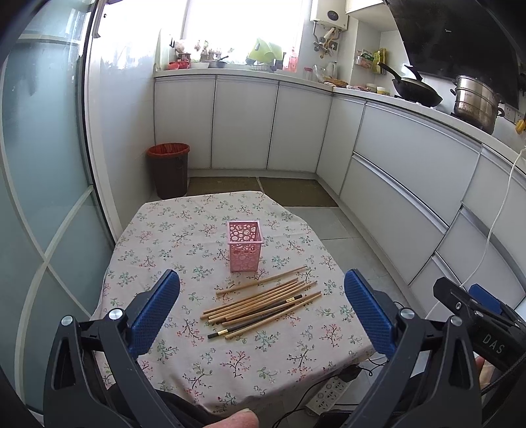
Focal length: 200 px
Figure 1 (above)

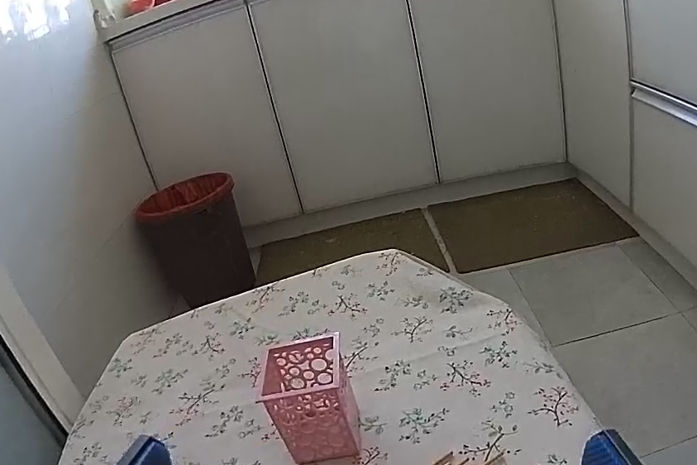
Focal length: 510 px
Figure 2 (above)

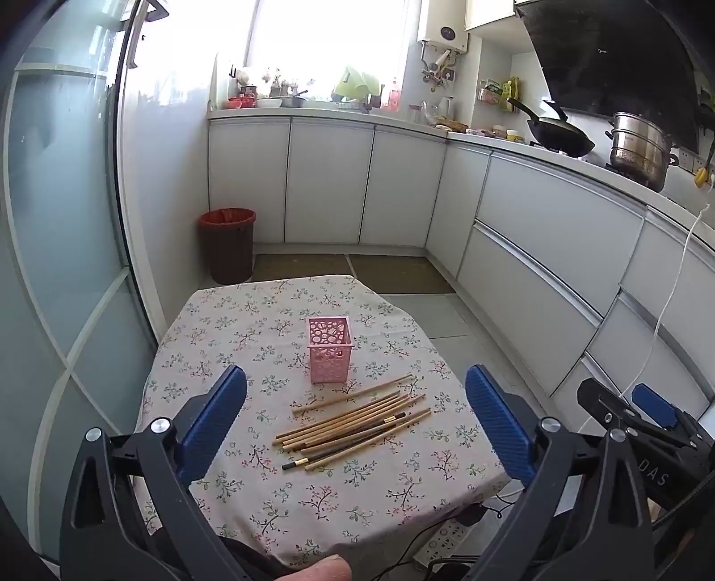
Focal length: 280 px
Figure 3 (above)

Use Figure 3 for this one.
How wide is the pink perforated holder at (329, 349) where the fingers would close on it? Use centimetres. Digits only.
7.0
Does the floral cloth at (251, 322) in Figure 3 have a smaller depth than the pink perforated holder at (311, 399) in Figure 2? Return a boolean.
false
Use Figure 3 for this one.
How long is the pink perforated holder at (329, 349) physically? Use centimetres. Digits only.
12.2
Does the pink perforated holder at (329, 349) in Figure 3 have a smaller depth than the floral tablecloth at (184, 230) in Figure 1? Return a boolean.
true
